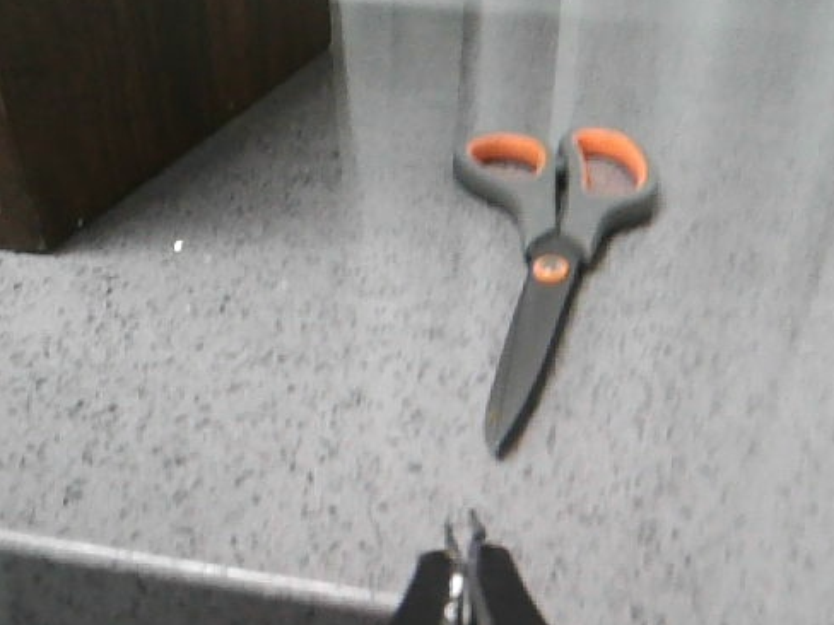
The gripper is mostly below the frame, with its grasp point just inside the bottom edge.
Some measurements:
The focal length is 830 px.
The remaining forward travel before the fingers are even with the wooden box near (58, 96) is 0.18 meters.
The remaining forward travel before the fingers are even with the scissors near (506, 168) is 0.26 meters.
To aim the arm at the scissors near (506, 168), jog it 0.02 meters to the right and 0.03 meters up.
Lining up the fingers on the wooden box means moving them 0.13 meters to the left and 0.06 meters up.
